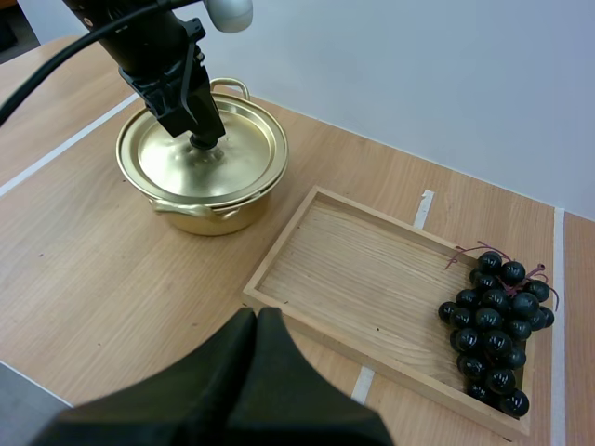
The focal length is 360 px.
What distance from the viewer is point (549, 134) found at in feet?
1.361

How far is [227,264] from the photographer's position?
38.1 centimetres

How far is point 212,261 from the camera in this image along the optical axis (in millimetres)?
381

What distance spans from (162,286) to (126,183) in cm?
15.5

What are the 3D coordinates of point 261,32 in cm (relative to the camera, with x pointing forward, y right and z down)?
(48.5, -5.2, -26.1)

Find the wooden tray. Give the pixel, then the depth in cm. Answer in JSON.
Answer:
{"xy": [363, 269], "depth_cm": 38.1}

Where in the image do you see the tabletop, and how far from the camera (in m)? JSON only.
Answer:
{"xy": [112, 280], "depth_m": 0.358}

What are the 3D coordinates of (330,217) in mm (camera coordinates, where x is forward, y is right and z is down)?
(419, 35, -9)

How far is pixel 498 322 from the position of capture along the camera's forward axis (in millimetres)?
298

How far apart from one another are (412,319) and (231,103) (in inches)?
12.21

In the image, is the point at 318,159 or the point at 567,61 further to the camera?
the point at 318,159

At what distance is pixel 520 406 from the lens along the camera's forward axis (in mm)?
274

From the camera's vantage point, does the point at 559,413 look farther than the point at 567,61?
No

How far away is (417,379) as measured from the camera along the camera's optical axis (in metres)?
0.302

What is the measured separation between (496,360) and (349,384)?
0.122 meters

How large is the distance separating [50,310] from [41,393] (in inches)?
2.90

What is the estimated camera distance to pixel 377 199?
456 millimetres

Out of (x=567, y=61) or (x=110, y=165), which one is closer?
(x=567, y=61)

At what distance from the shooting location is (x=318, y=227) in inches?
16.13
